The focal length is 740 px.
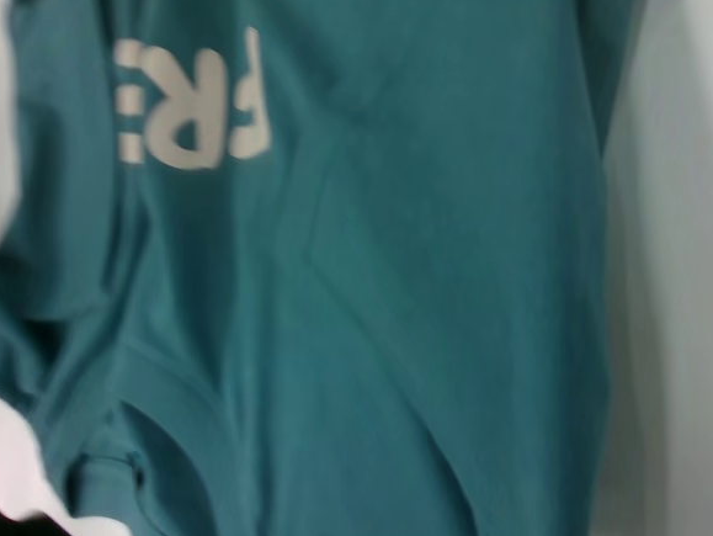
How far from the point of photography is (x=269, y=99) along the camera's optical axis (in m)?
0.294

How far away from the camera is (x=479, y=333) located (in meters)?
0.223

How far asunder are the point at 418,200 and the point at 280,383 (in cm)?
9.0

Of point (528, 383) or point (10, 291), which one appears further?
point (10, 291)

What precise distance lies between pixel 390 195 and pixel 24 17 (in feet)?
1.022

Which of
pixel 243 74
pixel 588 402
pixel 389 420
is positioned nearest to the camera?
pixel 588 402

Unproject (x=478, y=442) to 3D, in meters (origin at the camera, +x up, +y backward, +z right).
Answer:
(-0.052, -0.220, 0.036)

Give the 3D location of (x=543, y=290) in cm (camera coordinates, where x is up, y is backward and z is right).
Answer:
(-0.6, -21.3, 5.3)

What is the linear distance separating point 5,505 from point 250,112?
33.7 cm

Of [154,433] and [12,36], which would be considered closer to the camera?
[154,433]

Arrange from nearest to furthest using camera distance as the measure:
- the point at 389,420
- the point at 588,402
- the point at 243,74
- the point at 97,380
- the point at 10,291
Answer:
the point at 588,402 → the point at 389,420 → the point at 243,74 → the point at 97,380 → the point at 10,291

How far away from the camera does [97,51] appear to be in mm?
393

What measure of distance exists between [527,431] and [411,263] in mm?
63

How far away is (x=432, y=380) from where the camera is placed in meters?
0.230

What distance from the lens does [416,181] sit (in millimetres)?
241

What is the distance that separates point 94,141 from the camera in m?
0.397

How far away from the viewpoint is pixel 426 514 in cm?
23.4

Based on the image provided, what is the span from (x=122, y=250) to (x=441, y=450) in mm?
212

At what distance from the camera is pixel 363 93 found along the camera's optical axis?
0.261 metres

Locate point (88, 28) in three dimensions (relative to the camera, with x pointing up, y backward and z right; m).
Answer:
(0.126, -0.399, -0.141)

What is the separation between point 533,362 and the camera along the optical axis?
21.3cm

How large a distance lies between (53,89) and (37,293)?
0.115m

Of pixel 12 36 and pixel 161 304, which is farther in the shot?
pixel 12 36
